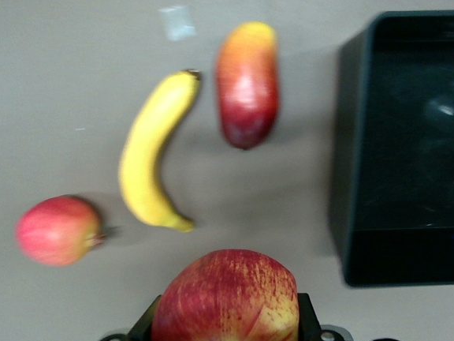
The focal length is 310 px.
If the camera had to dodge the banana, which way should it dodge, right or left?
Answer:
Right
If something moved straight from the lens to each object at the same pace, which trip, to the apple or the pinkish round fruit near [56, 229], would be quicker?
Answer:
The apple
Which has fewer pixel columns between it and the image's left edge: the banana or the oval fruit near [247, 83]?
Answer:
The banana
Say someone nudges the pinkish round fruit near [56, 229] straight away from the middle of the picture. Would it slide right or left?
Answer:
Left
Which way would you flick the pinkish round fruit near [56, 229], left or right from the camera's view, to shrink its gap to the apple?
Answer:
Right
In image coordinates where y increases downward, which object has the smaller y value: the banana or the oval fruit near [247, 83]?
Answer:
The oval fruit
